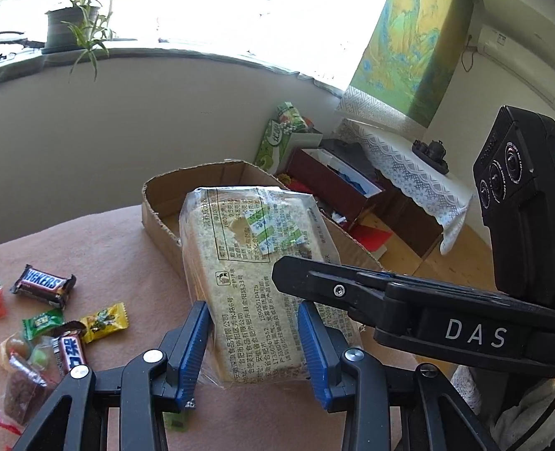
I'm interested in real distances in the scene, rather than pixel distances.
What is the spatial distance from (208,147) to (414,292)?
0.80 meters

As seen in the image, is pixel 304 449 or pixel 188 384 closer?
pixel 188 384

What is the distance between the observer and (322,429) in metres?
0.17

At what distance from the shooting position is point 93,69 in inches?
15.03

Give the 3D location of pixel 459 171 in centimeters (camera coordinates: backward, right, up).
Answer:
(-173.5, 155.1, 47.6)

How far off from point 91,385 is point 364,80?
124.4cm

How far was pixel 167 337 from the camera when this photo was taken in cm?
8.3

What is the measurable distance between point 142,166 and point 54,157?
267 millimetres

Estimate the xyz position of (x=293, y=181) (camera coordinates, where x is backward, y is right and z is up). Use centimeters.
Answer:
(-89.1, 5.8, 15.6)

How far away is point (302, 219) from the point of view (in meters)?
0.15

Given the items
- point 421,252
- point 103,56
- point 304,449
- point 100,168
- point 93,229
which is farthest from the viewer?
point 421,252

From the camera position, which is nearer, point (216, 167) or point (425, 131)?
point (216, 167)

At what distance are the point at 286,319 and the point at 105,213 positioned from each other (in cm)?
28.2

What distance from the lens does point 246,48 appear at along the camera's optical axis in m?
1.32

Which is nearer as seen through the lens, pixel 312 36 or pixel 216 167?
pixel 216 167

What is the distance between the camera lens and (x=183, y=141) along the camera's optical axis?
695 mm

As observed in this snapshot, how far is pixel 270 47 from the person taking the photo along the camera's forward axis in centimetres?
141.2

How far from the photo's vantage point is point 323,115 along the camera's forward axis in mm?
1022

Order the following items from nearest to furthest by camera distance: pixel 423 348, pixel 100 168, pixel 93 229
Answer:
pixel 423 348 < pixel 93 229 < pixel 100 168

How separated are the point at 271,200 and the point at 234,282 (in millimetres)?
57

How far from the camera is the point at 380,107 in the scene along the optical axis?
3.927 feet

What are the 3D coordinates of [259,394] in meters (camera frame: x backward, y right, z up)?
(-0.183, -0.013, -0.143)

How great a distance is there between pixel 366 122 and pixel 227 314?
1334 mm
